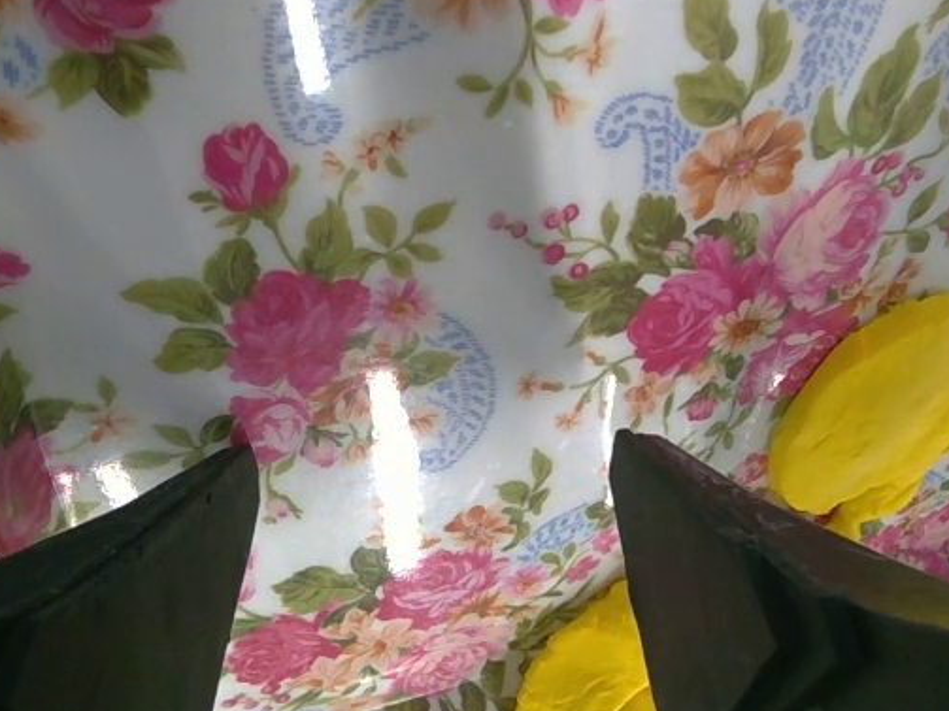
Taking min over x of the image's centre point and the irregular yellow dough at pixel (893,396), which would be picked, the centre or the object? the centre
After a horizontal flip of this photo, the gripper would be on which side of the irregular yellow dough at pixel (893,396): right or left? right
